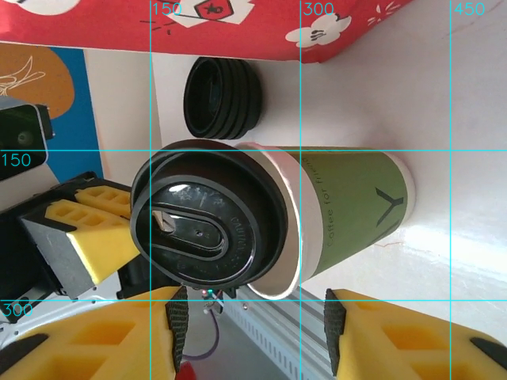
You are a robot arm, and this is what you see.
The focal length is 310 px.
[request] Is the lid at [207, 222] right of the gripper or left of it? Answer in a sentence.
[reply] That's left.
